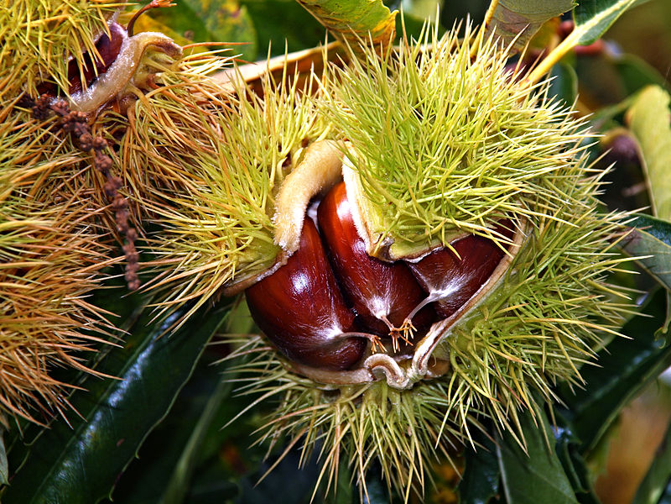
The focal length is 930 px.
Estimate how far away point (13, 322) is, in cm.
15.8
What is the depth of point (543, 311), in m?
0.174
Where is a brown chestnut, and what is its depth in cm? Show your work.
Position in the image: (369, 275)
Edges: (320, 202), (411, 333)
Apparent size = √((411 - 320)² + (333 - 202)²) = 160 px
Real size ≈ 3.0 cm
Depth = focal length · real size / apparent size = 930 · 3.0 / 160 = 17.4 cm
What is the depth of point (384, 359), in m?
0.177
